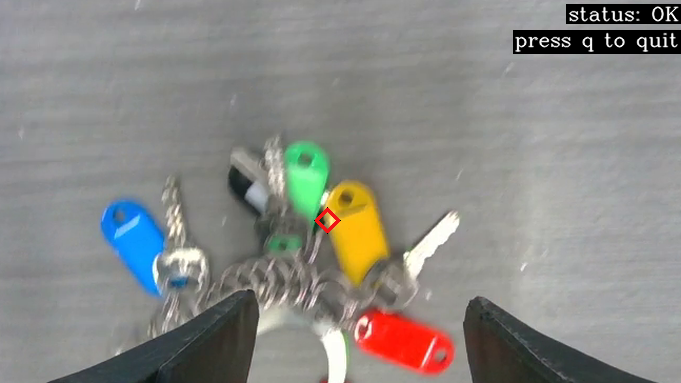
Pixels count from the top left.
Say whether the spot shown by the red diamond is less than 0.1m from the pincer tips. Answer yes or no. Yes
